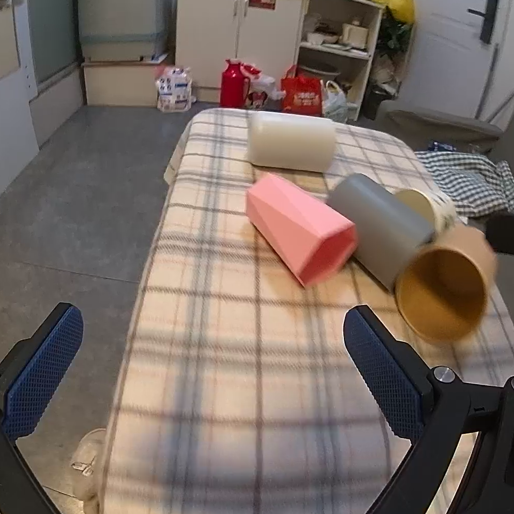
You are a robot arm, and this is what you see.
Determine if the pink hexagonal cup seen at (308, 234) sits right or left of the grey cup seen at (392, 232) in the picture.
Left

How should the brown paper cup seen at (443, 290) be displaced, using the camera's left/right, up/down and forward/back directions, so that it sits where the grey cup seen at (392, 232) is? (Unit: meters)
0.086 m to the left, 0.063 m up, 0.019 m back

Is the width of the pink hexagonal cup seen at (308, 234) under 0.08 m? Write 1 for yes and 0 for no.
1

